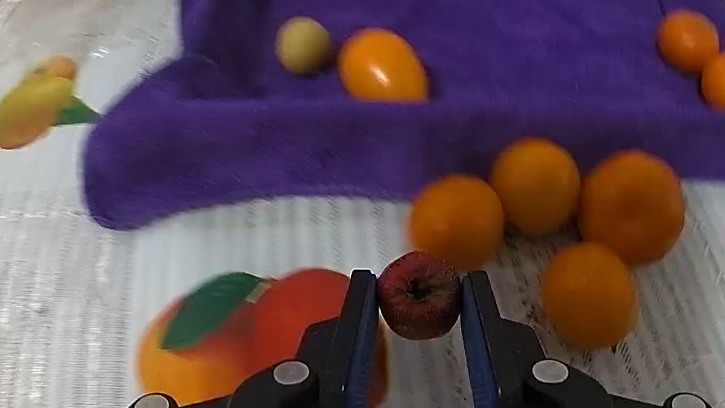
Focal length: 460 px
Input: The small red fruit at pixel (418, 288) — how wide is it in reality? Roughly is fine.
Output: 2 cm
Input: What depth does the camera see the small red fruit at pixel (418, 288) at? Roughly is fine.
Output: 11 cm
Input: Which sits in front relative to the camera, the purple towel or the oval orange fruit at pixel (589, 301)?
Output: the oval orange fruit
